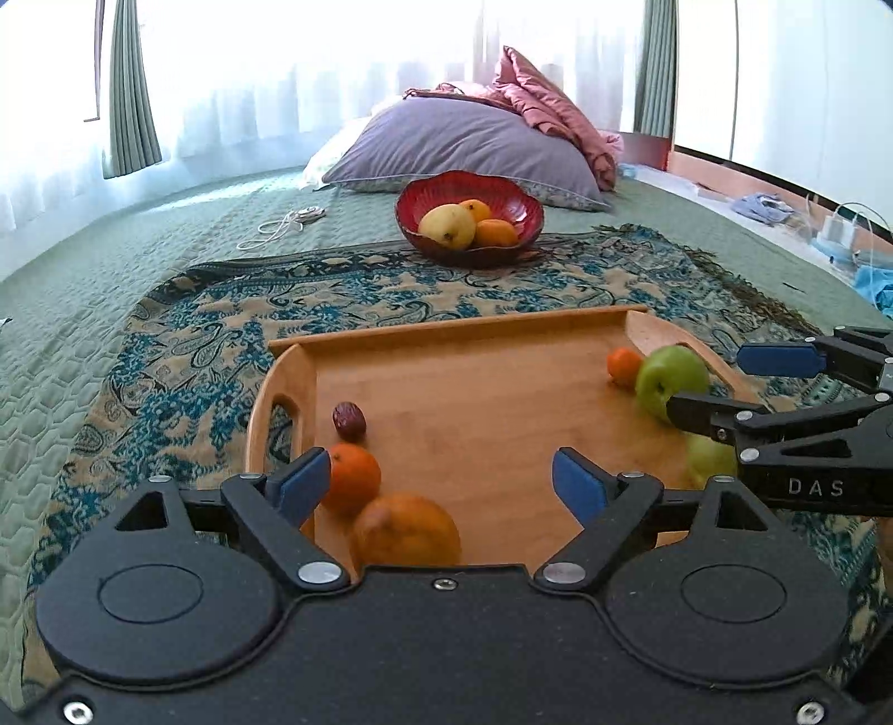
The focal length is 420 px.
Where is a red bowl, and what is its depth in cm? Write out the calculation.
Position in the image: (451, 187)
Opposite edges: (395, 208), (540, 232)
Apparent size = √((540 − 395)² + (232 − 208)²) = 147 px
Actual size ≈ 21.5 cm
Depth = focal length × actual size / apparent size = 420 × 21.5 / 147 = 61.4 cm
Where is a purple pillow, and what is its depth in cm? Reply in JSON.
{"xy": [423, 137], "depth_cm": 91.5}
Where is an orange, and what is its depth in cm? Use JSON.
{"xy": [401, 530], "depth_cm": 17.0}
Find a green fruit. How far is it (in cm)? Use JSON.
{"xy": [674, 368], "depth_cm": 26.4}
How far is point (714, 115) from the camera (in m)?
1.153
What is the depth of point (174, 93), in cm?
115.4
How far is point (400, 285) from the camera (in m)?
0.491
